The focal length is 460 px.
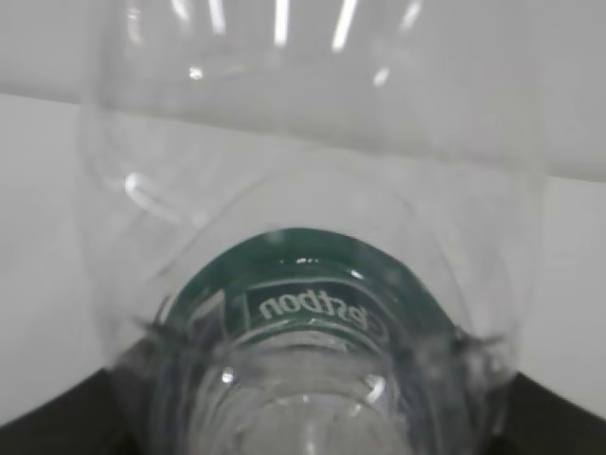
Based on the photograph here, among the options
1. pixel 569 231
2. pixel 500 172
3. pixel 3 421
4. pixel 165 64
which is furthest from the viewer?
pixel 165 64

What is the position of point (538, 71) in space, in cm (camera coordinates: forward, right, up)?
(31.9, 15.9, 9.5)

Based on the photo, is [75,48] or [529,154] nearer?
[529,154]

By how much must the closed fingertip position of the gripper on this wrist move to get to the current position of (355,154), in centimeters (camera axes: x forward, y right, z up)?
(26.1, 4.2, 7.1)

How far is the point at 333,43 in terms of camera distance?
0.359m

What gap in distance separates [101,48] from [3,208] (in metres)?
0.178

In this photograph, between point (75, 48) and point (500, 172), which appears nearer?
point (500, 172)

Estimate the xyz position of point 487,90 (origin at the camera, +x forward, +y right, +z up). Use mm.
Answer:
(338, 131, 87)

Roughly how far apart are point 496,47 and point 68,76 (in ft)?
1.237

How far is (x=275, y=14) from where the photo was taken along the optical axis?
36.1 cm

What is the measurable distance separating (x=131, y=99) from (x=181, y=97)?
2.02 inches

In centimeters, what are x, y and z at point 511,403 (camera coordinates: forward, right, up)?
(7.2, 3.2, -2.9)

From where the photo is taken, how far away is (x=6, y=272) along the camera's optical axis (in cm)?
26.5

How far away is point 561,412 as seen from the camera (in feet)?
0.227

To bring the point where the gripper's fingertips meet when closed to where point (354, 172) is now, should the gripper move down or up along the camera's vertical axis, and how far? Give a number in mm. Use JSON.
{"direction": "up", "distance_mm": 55}

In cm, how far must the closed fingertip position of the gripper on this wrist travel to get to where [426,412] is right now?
3.9

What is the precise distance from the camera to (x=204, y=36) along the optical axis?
38.8cm

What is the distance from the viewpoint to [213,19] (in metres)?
0.378

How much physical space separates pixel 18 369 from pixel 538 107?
0.351 m

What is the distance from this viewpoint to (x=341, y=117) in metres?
0.394

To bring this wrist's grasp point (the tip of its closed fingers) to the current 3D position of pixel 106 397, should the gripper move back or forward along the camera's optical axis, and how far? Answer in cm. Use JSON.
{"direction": "back", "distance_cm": 5.0}

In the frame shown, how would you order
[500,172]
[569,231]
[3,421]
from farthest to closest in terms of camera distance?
[500,172] > [569,231] > [3,421]

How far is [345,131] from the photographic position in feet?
1.313

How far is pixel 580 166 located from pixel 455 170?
89mm

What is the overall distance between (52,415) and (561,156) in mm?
368

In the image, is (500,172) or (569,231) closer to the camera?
(569,231)

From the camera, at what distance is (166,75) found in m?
0.417
